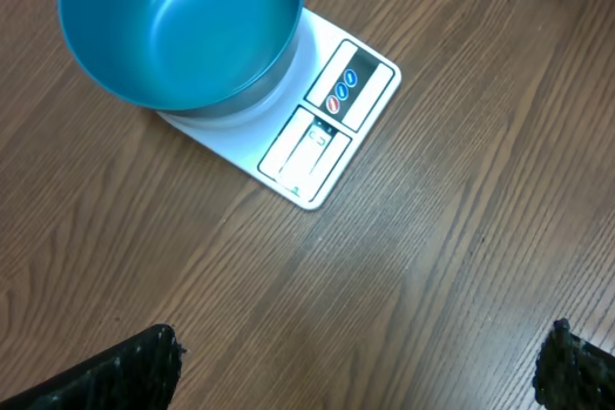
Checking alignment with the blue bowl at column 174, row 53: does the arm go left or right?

left

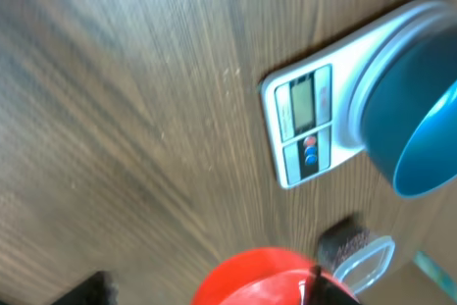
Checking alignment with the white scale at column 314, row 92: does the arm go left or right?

right

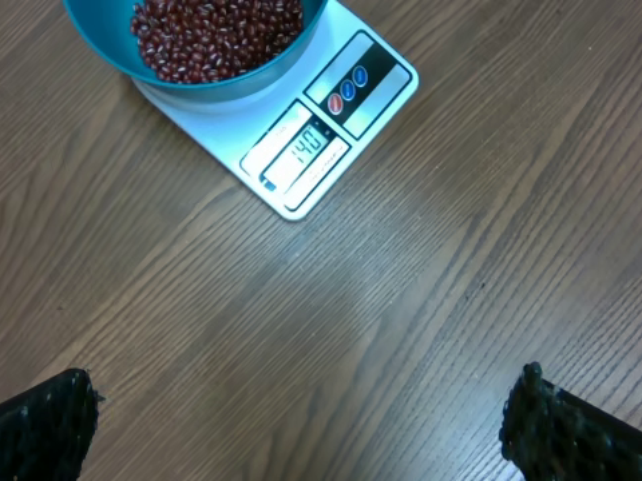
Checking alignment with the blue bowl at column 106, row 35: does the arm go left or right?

left

